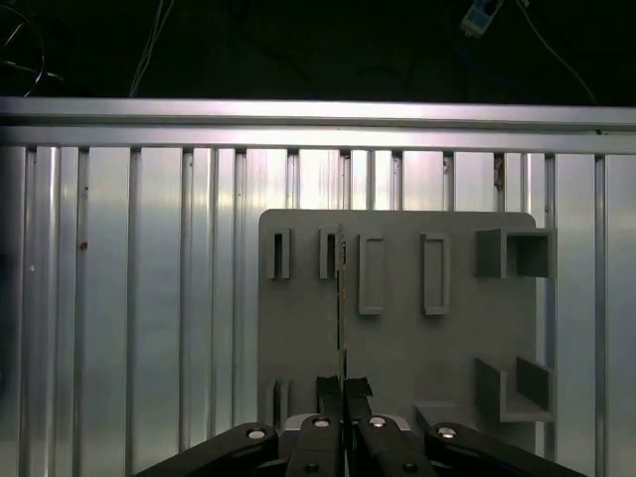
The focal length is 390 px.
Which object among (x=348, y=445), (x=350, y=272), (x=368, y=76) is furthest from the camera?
(x=368, y=76)

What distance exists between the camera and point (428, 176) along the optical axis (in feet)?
0.990

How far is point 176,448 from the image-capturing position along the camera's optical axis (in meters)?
0.293

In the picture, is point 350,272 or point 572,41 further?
point 572,41

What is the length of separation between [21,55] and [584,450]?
1437 mm

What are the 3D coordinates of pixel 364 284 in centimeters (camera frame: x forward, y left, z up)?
(28.2, -3.3, -3.0)

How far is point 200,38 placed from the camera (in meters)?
1.134

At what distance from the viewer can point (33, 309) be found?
0.294m

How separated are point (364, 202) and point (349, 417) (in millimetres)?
197

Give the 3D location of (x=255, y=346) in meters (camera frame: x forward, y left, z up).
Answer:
(0.297, 0.047, -0.078)

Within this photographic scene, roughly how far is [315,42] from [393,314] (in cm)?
105.7

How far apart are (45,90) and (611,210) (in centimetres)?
133.1

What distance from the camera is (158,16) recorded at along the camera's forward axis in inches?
44.77

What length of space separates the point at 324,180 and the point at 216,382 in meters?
0.174

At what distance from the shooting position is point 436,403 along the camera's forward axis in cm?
28.7

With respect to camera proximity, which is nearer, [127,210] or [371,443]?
[371,443]

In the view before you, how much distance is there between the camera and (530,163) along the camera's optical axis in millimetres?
303

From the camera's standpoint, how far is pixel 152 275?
297 millimetres

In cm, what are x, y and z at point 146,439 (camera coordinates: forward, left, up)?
(29.4, 12.9, -14.8)

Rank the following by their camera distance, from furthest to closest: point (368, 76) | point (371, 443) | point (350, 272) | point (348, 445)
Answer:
point (368, 76)
point (350, 272)
point (348, 445)
point (371, 443)

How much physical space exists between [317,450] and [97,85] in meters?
1.315

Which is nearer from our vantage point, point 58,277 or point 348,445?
point 348,445

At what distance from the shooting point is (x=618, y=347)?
0.301m
